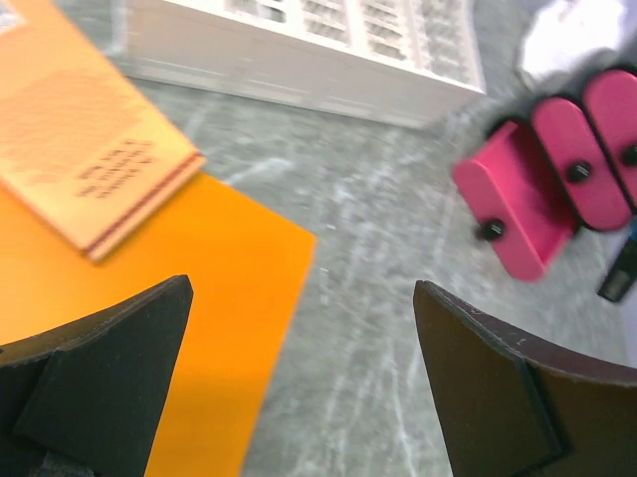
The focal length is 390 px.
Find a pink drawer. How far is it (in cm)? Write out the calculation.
Pixel: (564, 133)
Edge pixels: (547, 98), (613, 230)
Size in pixels = sqrt((613 - 547)**2 + (230 - 98)**2) = 148 px
True size ~ 18.5 cm
Depth = focal length * true size / size in pixels = 390 * 18.5 / 148 = 48.8 cm
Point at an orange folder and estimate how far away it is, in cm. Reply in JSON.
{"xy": [244, 257], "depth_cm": 31.9}
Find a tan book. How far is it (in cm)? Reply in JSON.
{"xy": [92, 156], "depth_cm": 25.3}
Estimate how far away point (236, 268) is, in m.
0.31
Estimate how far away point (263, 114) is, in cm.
35.6
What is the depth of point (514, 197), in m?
0.53
